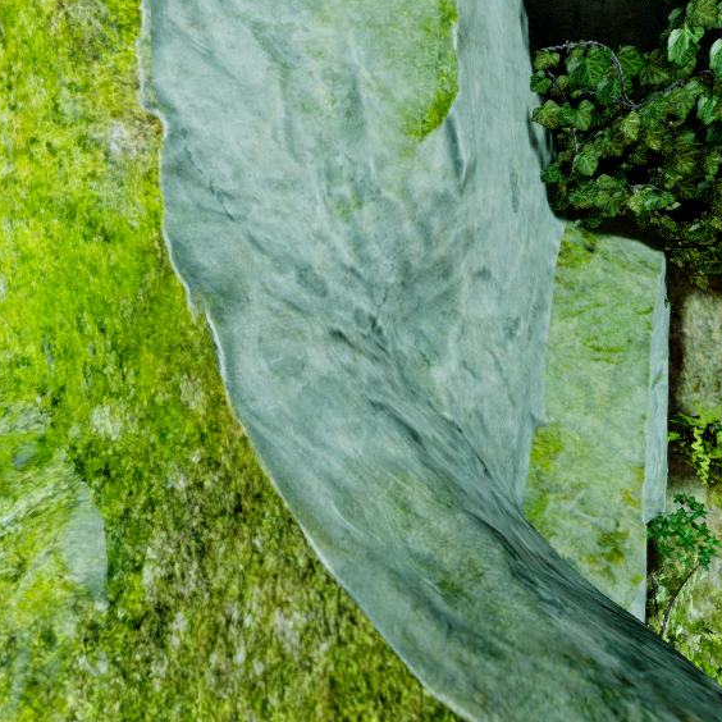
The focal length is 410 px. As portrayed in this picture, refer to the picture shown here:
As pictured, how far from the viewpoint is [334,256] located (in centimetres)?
150

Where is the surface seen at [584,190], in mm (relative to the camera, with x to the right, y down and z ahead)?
(1530, -1172, 2741)

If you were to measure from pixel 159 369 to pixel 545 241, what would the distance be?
267 centimetres

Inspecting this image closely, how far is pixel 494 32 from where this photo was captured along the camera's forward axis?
1.85 meters

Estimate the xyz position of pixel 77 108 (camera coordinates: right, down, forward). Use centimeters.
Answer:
(-86, -77, 123)

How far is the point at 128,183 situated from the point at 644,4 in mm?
2691

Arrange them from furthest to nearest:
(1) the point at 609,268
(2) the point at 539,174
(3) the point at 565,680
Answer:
(1) the point at 609,268
(2) the point at 539,174
(3) the point at 565,680

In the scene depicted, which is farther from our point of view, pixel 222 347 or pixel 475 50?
pixel 475 50

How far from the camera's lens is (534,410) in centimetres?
261

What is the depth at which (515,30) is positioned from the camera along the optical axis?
2114mm

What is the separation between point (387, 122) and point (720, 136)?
2117 mm

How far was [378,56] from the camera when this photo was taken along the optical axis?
1521 mm

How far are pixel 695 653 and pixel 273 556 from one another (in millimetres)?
4327

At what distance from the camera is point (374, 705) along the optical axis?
27.8 inches

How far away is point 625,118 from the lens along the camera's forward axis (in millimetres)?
2185

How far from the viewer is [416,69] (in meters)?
1.54

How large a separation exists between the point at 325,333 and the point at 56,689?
3.36 ft

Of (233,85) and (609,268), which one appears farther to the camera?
(609,268)

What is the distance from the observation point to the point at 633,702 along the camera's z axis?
742 millimetres

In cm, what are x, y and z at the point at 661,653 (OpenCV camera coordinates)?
(72, 70, 100)

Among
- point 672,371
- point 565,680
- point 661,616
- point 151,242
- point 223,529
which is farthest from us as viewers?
point 672,371

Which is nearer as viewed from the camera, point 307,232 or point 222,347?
point 222,347

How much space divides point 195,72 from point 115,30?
0.24 meters
